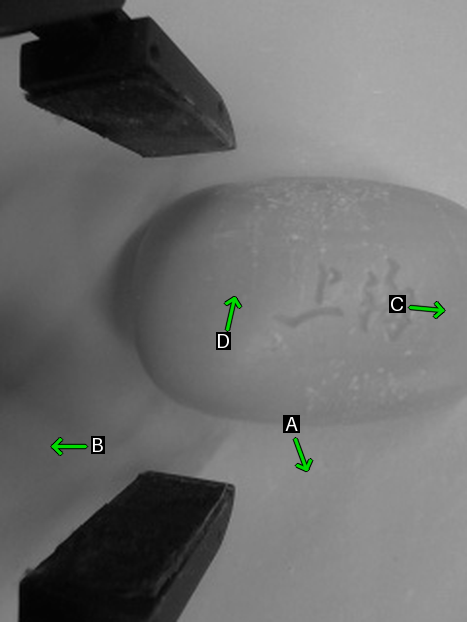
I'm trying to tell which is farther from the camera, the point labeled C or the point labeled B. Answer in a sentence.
The point labeled B is further.

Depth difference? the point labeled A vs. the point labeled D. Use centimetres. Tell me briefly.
About 3.0 cm.

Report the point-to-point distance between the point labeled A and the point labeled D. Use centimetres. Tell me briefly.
About 5.8 cm.

